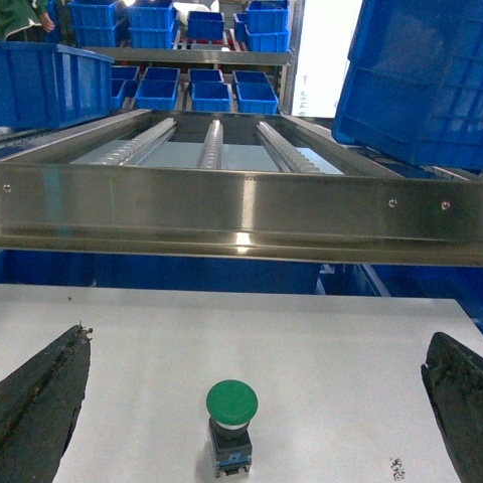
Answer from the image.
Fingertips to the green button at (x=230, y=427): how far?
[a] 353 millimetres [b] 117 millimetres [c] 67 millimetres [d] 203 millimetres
d
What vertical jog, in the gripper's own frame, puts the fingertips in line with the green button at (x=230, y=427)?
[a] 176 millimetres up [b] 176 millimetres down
b
